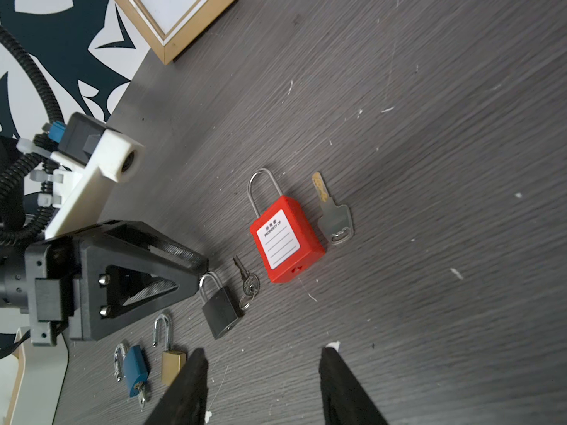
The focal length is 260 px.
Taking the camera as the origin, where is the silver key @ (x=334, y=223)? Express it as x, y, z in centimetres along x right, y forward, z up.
(4.6, 17.2, -0.7)
